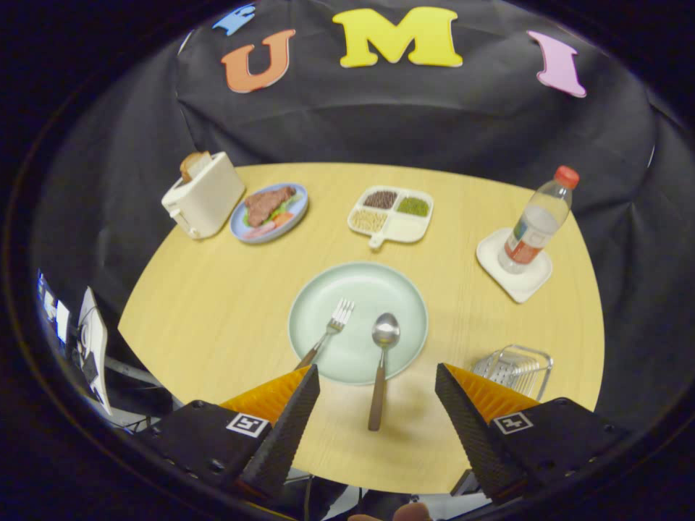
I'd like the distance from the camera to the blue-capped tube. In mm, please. not in frame
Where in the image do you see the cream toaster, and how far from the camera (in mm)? (x=203, y=197), 430 mm
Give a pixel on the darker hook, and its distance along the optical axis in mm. not visible
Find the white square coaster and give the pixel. (x=515, y=278)
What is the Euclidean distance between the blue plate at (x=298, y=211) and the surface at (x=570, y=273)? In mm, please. 592
